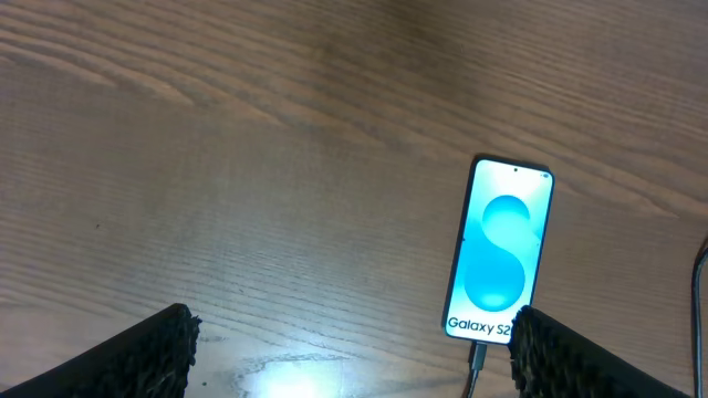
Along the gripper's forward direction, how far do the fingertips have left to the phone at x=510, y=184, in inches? Approximately 8.4 in.
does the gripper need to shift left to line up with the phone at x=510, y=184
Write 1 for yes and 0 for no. 0
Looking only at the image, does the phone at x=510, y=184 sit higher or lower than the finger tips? Higher.
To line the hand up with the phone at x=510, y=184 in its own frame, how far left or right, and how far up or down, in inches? 5.2 in to the right; 2.0 in down.
